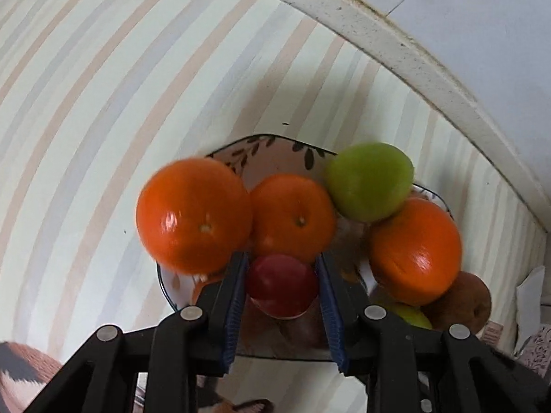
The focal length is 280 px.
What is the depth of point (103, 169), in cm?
18.3
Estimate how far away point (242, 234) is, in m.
0.145
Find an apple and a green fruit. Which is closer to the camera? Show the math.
Apple: at (281, 285), depth ≈ 10.8 cm
Green fruit: at (369, 181), depth ≈ 16.9 cm
Compare the depths: 10.8 < 16.9
Closer to the camera: apple
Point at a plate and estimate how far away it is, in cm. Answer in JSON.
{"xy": [255, 158], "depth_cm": 20.0}
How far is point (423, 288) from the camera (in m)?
0.174
